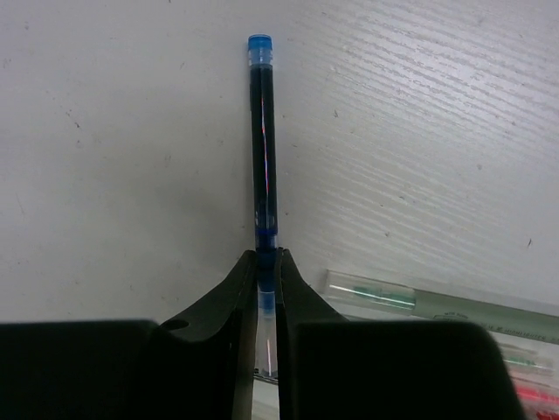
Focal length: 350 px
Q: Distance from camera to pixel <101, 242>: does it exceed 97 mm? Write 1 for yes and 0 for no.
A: 1
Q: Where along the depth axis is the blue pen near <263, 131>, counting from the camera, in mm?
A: about 142 mm
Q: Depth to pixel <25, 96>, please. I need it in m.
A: about 0.15 m
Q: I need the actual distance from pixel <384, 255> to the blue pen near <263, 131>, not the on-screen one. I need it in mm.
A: about 76 mm
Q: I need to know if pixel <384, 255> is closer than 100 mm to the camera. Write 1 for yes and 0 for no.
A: 0
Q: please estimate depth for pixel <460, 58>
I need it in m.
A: about 0.13 m
